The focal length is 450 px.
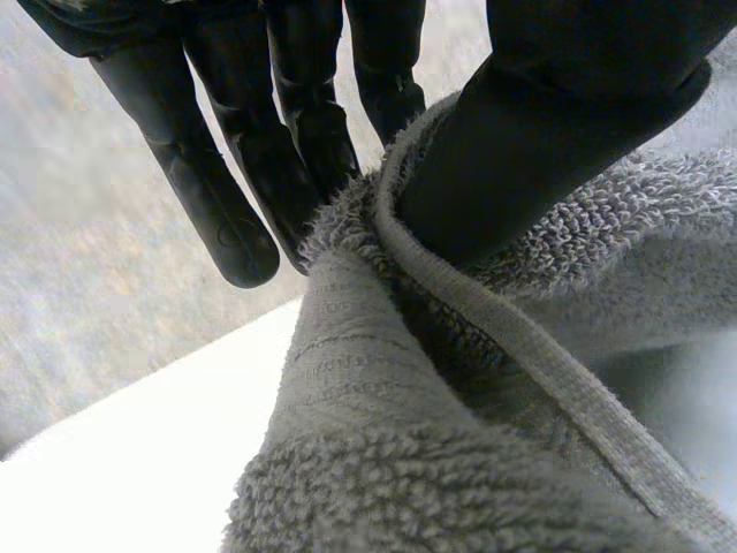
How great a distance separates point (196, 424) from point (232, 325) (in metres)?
0.201

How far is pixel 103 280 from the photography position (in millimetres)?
648

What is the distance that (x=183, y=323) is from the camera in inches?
27.53

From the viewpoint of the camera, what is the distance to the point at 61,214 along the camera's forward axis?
0.614m

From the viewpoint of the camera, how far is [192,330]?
70.6cm

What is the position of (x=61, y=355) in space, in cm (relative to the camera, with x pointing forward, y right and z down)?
(64.7, -44.5, 10.9)

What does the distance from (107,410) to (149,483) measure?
8.79 inches

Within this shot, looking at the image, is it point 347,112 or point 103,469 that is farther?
point 347,112

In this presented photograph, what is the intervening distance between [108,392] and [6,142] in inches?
14.50

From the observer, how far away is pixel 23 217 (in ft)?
1.964

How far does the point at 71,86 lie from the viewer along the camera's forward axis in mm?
590

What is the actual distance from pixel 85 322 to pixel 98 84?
330mm

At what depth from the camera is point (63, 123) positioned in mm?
595

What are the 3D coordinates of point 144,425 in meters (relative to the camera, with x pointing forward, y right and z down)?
(0.569, -0.285, 0.184)

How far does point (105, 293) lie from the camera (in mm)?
652

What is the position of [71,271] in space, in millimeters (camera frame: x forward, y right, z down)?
(631, -419, -13)

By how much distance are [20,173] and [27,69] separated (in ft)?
0.429

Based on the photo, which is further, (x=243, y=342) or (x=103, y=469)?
(x=243, y=342)

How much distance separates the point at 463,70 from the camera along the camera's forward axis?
790 mm

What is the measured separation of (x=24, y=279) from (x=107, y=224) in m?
0.130
